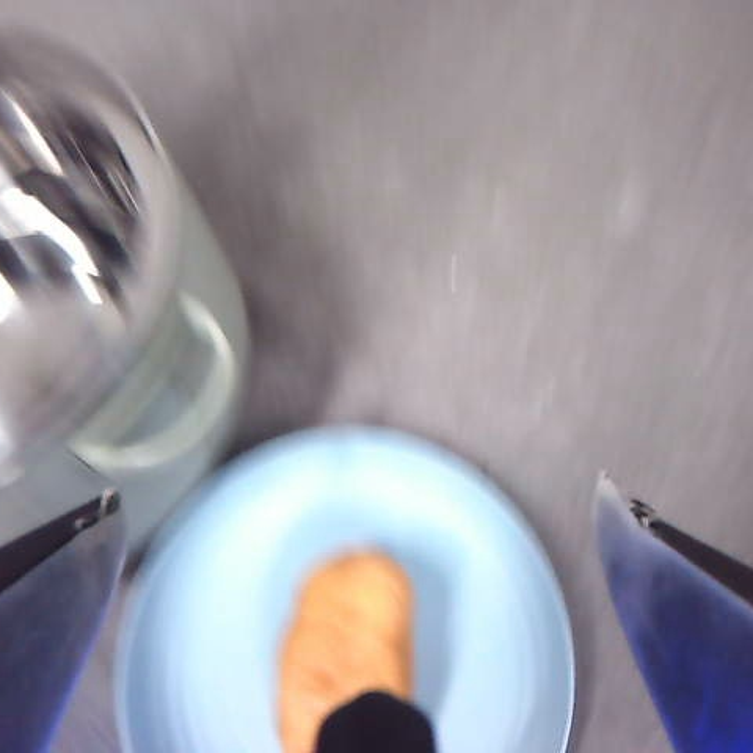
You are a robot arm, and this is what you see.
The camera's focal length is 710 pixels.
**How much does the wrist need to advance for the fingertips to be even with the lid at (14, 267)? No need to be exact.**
About 28 centimeters along the axis.

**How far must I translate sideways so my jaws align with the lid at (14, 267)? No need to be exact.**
Something like 20 centimeters left.

